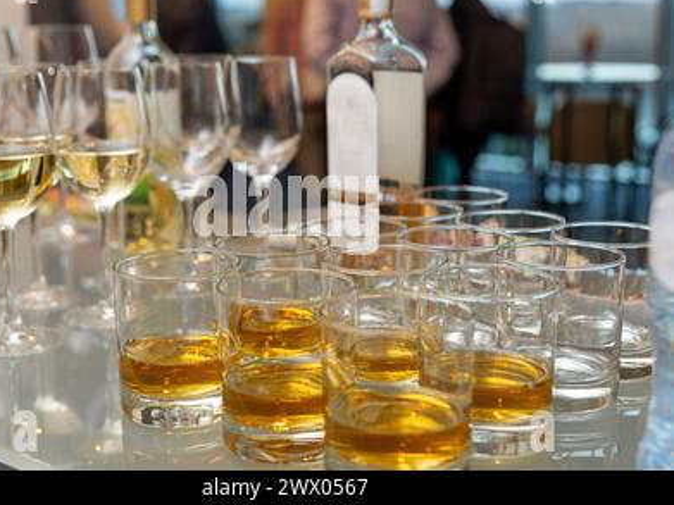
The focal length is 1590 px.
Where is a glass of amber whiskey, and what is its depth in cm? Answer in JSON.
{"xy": [278, 361], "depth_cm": 94.7}
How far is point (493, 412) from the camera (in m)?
0.92
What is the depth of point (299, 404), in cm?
91.2
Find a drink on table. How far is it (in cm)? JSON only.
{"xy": [169, 336], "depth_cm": 101.1}
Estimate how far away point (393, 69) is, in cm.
120.0
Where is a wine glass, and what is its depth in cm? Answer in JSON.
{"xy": [4, 178], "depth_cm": 112.2}
